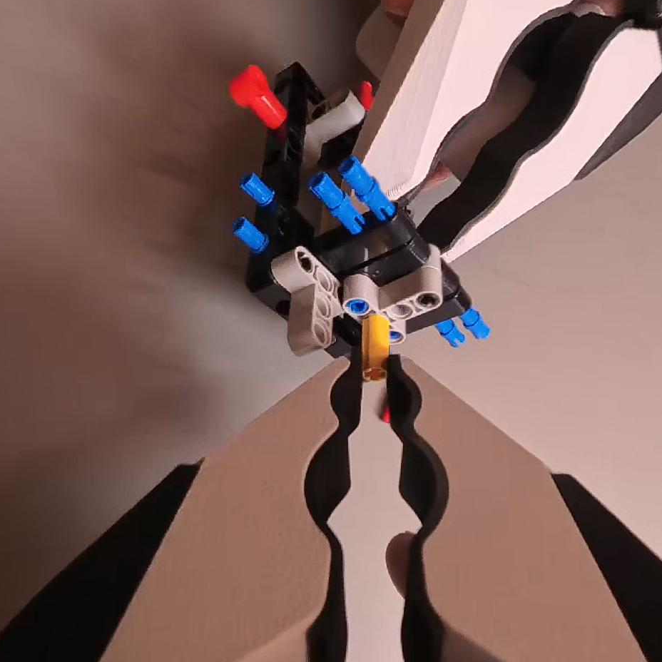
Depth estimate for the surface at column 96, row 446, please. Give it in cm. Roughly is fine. Roughly 19 centimetres.
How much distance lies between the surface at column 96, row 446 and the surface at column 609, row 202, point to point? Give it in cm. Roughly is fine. Roughly 23 centimetres.
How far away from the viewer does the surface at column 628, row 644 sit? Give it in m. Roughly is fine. Roughly 0.06 metres.
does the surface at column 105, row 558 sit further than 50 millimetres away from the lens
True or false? True.
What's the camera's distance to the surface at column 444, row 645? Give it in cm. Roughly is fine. Roughly 6 centimetres.
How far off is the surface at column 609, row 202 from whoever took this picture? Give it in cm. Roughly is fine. Roughly 25 centimetres.
